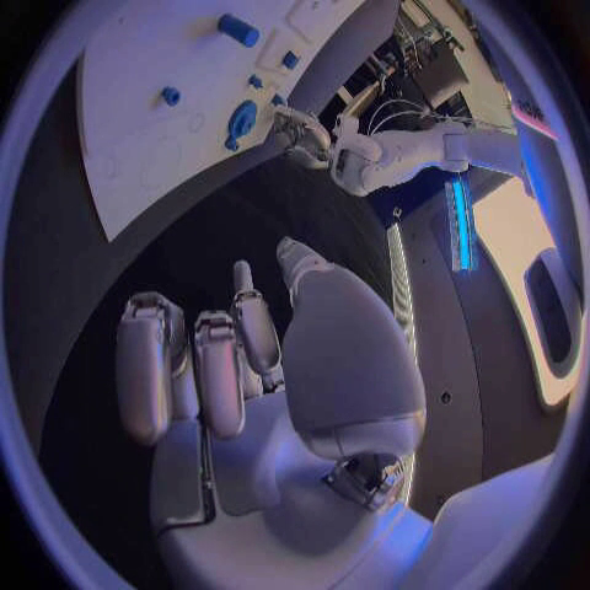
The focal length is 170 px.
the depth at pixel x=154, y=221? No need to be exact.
22 centimetres
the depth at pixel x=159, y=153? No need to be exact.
13 centimetres
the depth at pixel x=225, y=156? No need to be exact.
28 centimetres
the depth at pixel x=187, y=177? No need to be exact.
22 centimetres
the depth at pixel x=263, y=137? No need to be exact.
35 centimetres
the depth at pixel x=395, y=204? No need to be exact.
266 centimetres
